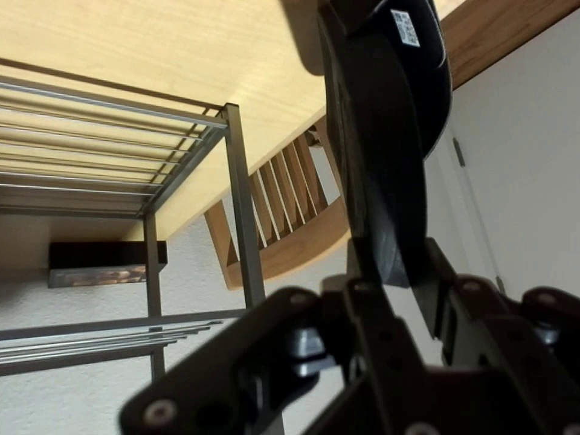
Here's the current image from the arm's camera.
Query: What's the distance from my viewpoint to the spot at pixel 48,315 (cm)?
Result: 88.1
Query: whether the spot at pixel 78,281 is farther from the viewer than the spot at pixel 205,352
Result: Yes
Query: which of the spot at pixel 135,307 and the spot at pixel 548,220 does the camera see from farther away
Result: spot at pixel 548,220
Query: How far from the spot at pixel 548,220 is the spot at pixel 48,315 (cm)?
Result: 168.3
